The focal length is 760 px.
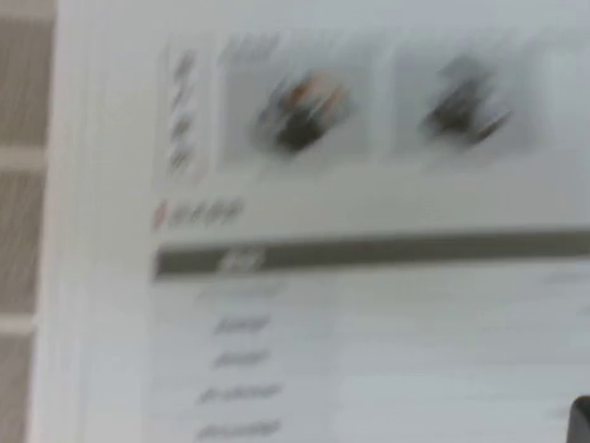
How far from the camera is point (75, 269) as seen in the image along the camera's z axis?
21.3 cm

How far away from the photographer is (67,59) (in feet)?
0.762

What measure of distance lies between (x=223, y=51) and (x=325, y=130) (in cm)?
4.0

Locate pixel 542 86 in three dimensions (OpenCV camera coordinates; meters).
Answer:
(0.077, -0.042, 0.237)

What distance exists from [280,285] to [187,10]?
0.090 m

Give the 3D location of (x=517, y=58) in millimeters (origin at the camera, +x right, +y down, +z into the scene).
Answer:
(69, -51, 239)

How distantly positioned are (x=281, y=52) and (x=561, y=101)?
0.289 feet

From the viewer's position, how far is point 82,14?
23.7 cm

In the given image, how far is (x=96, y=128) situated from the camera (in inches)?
8.91

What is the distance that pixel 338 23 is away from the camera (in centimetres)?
23.6

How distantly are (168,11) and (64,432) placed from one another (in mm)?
126

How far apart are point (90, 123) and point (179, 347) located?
2.82 inches

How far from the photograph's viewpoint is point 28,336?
0.676ft

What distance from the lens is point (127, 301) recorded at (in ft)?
0.691

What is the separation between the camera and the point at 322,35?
0.234 m

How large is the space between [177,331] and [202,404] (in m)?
0.021

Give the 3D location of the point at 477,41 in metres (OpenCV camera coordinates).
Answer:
(0.057, -0.056, 0.238)

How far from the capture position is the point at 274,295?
0.210 meters
